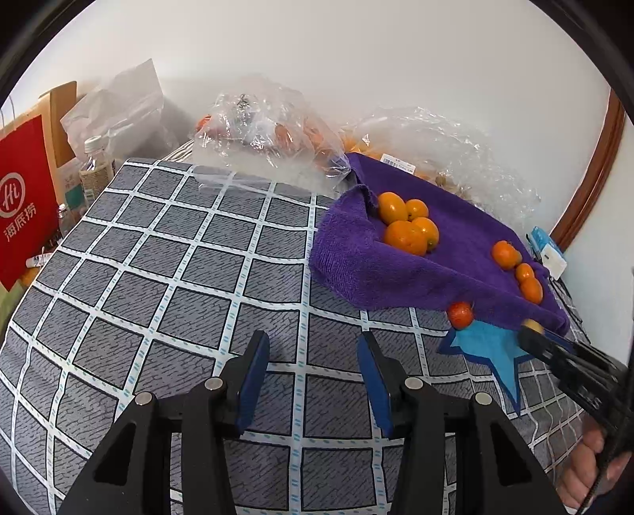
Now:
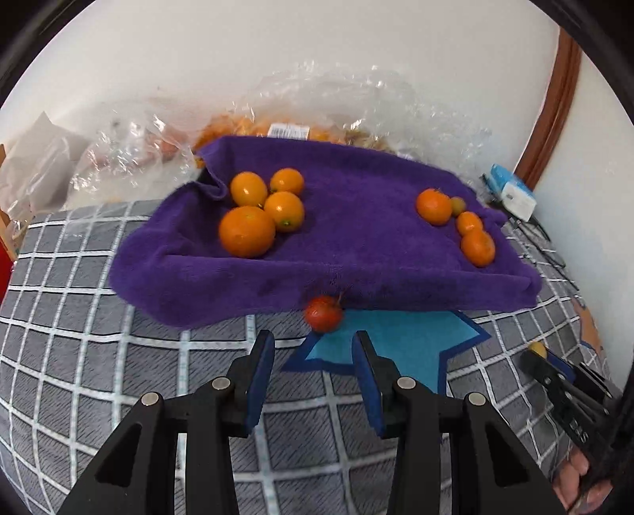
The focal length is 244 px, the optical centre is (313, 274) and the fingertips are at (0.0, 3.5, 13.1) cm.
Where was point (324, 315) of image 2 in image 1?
[467, 315]
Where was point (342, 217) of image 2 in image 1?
[449, 249]
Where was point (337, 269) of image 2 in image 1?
[478, 283]
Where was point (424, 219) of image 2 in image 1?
[497, 263]
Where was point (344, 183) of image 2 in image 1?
[442, 221]
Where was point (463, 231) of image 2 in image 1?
[521, 277]
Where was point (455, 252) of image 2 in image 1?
[517, 292]
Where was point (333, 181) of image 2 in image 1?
[436, 218]
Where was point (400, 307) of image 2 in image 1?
[493, 322]
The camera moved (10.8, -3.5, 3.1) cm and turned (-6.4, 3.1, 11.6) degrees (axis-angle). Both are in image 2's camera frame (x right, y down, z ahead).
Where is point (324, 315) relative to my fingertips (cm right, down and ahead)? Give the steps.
Same point in image 1: (467, 315)
Lens distortion: too large to triangulate
Depth ~ 14.0 cm
Right of the camera = (x - centre x) * depth / focal length = (324 - 313) * 14.0 / 244 = 0.6 cm
Down from the camera = (y - centre y) * depth / focal length = (315 - 274) * 14.0 / 244 = 2.4 cm
From the fingertips = (right, down, depth) - fingertips = (0.6, 2.4, 14.0) - (0.0, 3.5, 13.1) = (0.6, -1.1, 0.9) cm
Between the fingers? maybe
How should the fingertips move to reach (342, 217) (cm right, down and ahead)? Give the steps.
Same point in image 1: (449, 249)
Lens distortion: too large to triangulate
Depth ~ 22.3 cm
Right of the camera ~ 2.8 cm
Down from the camera ~ -5.4 cm
From the fingertips = (right, down, depth) - fingertips = (2.8, -5.4, 22.3) - (0.0, 3.5, 13.1) = (2.8, -8.9, 9.2) cm
Between the fingers? no
